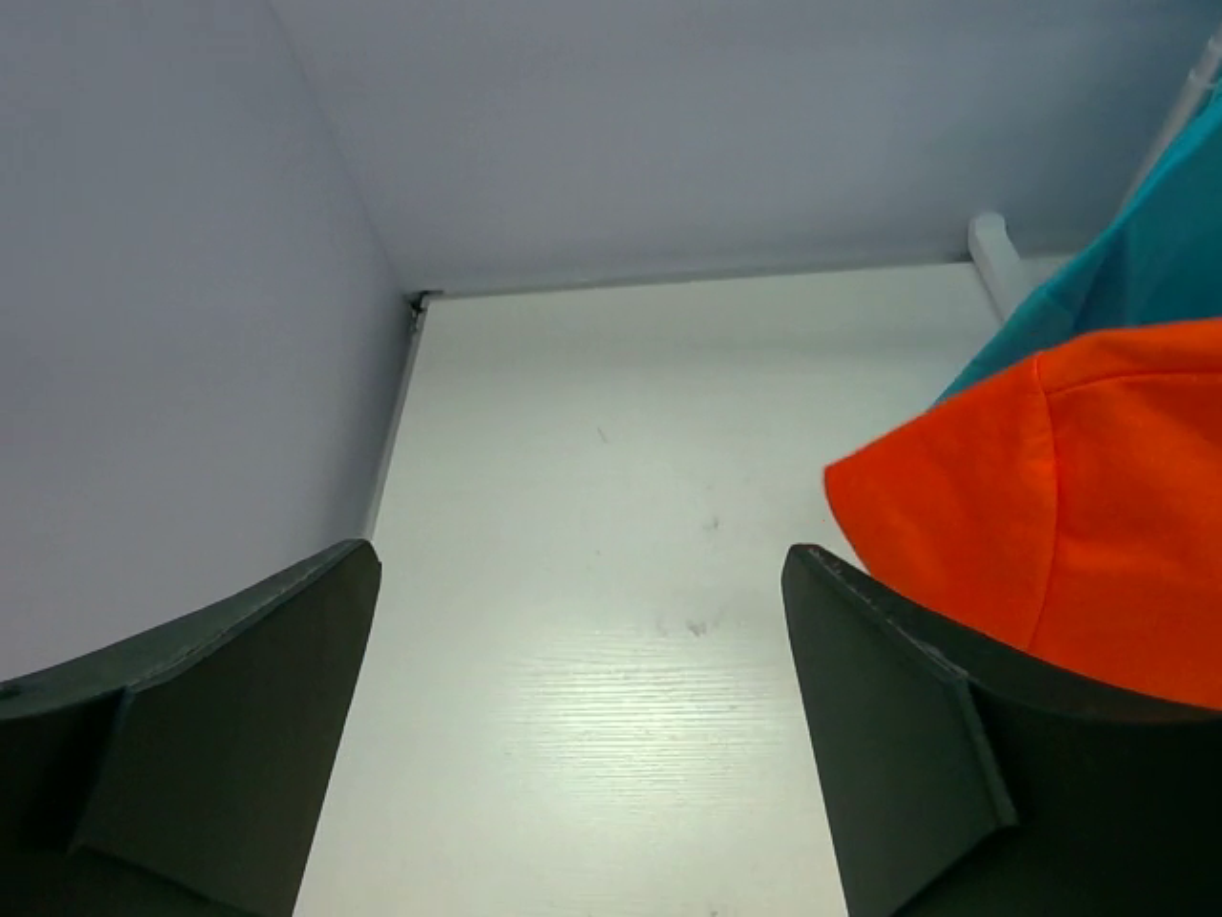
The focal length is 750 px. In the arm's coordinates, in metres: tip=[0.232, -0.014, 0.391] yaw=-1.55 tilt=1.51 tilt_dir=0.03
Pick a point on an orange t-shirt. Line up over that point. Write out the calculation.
Orange t-shirt: at (1045, 507)
Spot straight below the gripper: (683, 862)
Error right in the image ~ 0.170 m
Error up in the image ~ 0.097 m
Image right, in the arm's axes = (cos(yaw), sin(yaw)) = (cos(-1.55), sin(-1.55)) = (0.021, -1.000)
Image up, in the arm's axes = (-sin(yaw), cos(yaw)) = (1.000, 0.021)
Move = error right * image right + error up * image up = 0.170 * (0.021, -1.000) + 0.097 * (1.000, 0.021) = (0.101, -0.168) m
New position = tip + move = (0.232, -0.014) + (0.101, -0.168) = (0.333, -0.182) m
Distance to move = sqrt(0.101**2 + (-0.168)**2) = 0.196 m
Lined up before the move (within 0.02 m)? 0.196 >= 0.02, so no
